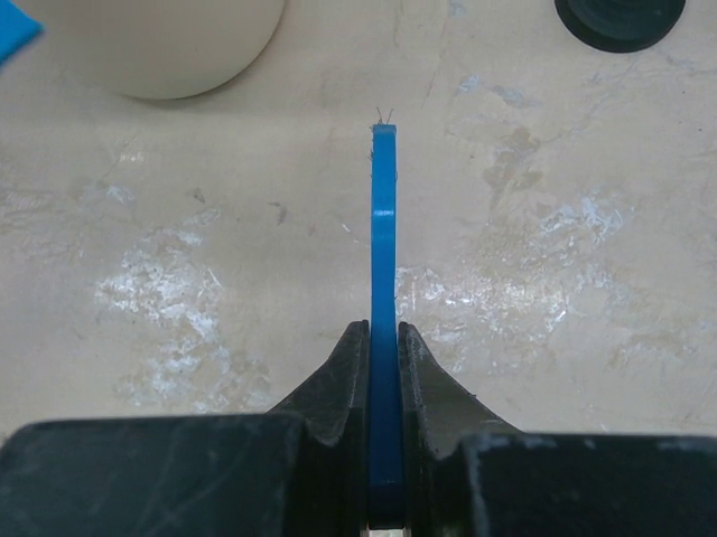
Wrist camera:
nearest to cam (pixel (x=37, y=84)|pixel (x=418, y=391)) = pixel (x=418, y=391)
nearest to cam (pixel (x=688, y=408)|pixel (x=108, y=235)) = pixel (x=688, y=408)
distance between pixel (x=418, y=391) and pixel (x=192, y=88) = 0.38 meters
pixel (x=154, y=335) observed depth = 0.40 meters
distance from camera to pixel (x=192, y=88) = 0.40 meters
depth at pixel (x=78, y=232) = 0.42 meters
